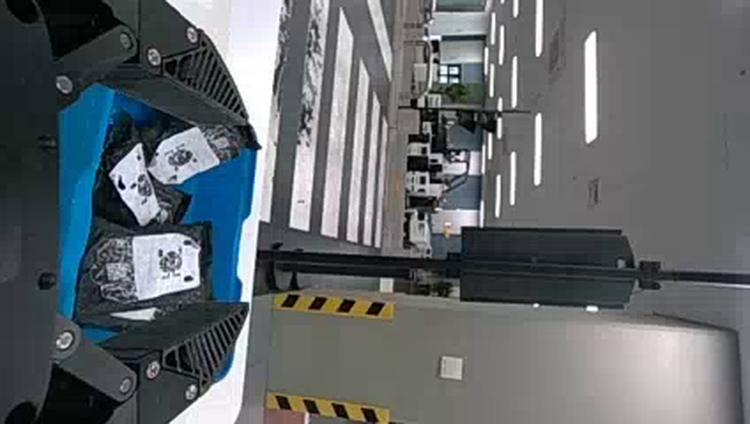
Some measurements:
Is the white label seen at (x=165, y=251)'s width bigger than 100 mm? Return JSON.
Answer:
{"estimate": false}
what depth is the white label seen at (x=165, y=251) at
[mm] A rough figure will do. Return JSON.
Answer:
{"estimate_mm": 367}
